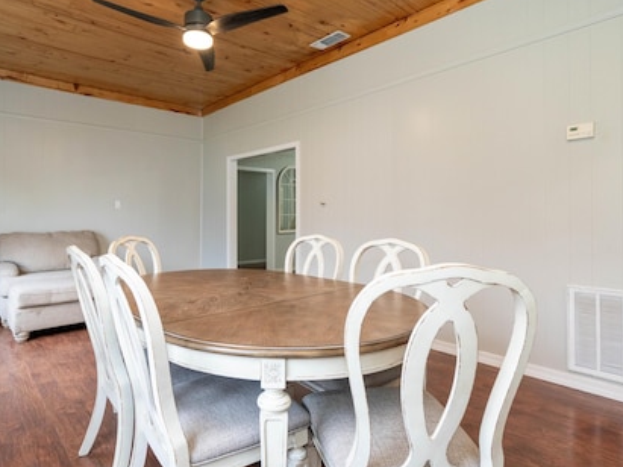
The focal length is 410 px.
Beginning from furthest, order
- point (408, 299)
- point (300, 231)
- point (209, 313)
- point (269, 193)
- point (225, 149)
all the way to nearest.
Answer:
point (269, 193)
point (225, 149)
point (300, 231)
point (408, 299)
point (209, 313)

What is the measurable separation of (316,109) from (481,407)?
2.96 meters

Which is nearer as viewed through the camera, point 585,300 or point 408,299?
point 408,299

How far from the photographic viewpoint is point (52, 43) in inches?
137

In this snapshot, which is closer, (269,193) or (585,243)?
(585,243)

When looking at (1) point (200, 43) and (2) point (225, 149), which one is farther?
(2) point (225, 149)

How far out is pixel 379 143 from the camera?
3.57 m

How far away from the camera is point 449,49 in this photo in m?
3.09

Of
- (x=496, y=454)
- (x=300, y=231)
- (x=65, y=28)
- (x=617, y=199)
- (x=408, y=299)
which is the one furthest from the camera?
(x=300, y=231)

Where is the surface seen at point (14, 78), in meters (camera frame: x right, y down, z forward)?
(-3.30, -1.72, 4.15)

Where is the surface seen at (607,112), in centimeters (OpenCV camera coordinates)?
(167, -70, 247)

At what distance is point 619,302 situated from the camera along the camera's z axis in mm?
2479

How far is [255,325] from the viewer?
1362mm

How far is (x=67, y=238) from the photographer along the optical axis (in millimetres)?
4368

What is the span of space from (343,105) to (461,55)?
1.16 m

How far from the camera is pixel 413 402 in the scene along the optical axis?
107 cm

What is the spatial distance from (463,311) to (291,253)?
176 centimetres

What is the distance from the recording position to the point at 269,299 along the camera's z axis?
1.75 meters

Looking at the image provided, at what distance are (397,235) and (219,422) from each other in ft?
8.05

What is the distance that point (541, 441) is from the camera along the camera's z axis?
81.0 inches

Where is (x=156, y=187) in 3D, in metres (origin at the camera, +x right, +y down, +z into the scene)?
(-2.13, -0.64, 5.37)

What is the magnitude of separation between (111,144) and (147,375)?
14.7 feet

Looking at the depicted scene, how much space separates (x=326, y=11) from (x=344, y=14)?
163mm
